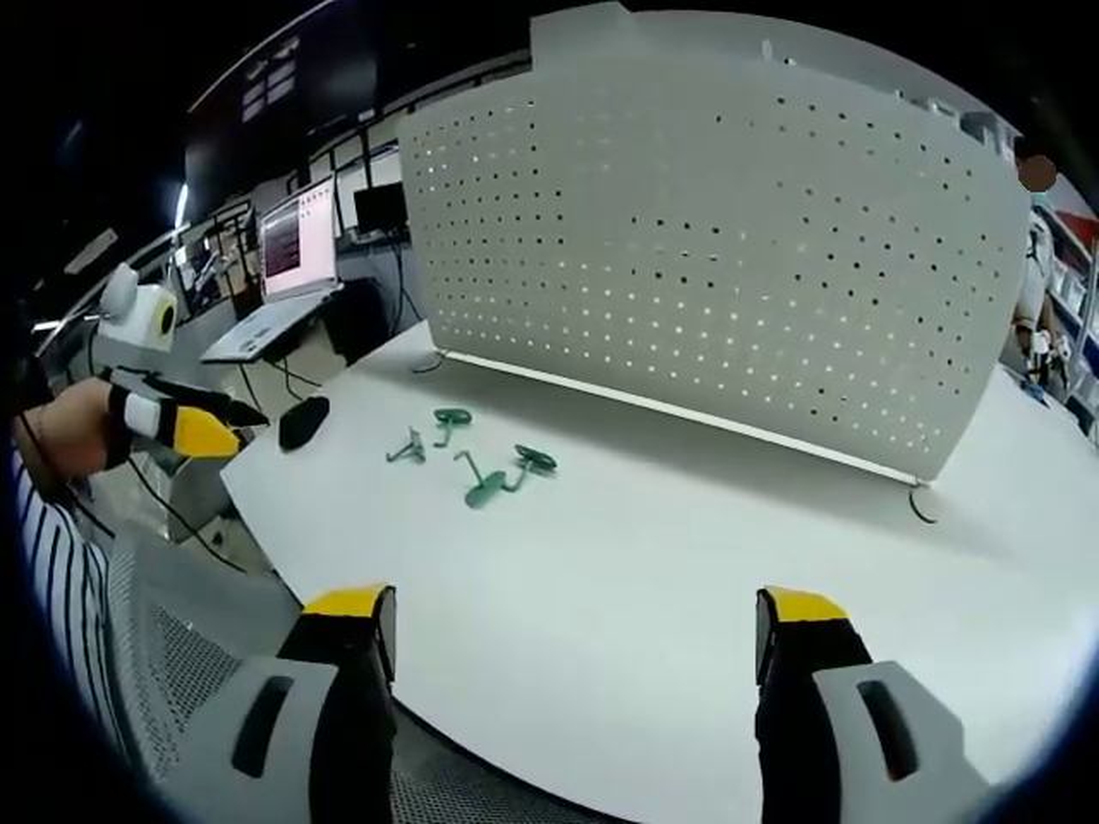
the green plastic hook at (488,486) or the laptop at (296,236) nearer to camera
the green plastic hook
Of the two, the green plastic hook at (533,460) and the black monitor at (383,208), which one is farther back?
the black monitor
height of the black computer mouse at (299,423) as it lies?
0.027 m
